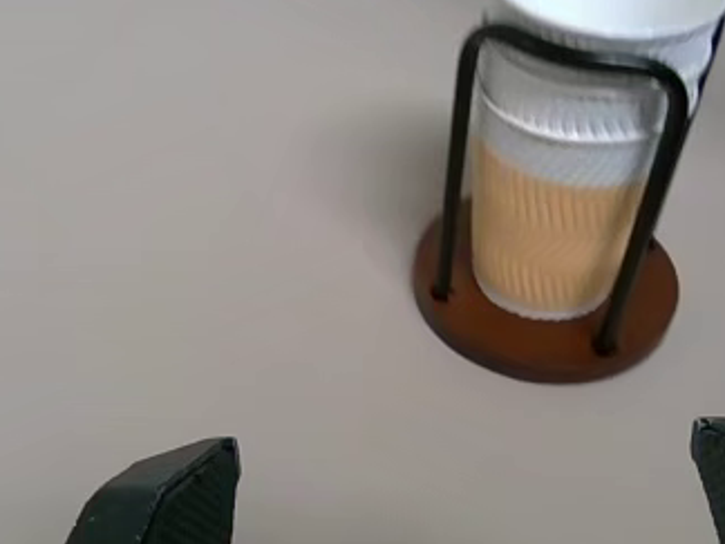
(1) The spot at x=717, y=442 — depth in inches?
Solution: 3.9 in or so.
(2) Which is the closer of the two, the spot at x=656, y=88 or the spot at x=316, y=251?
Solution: Pretty sure it's the spot at x=656, y=88.
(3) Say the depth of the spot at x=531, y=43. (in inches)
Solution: Estimated at 9.9 in.
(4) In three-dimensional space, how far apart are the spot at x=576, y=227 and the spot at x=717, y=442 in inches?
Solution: Somewhere around 7.6 in.
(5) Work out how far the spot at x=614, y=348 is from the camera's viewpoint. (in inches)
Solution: Around 12.0 in.
